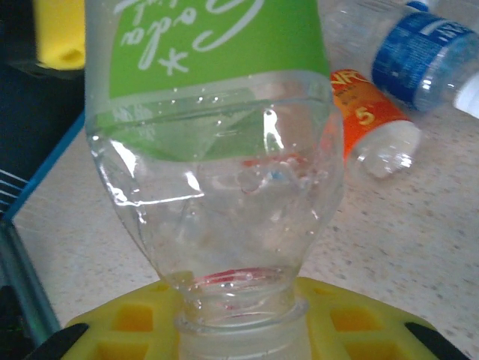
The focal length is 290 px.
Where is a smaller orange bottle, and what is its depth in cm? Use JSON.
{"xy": [382, 138], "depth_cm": 20.0}
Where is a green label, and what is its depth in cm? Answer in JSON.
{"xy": [172, 44], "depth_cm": 6.1}
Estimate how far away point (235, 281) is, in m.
0.064
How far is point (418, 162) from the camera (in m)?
0.232
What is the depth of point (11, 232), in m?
0.521
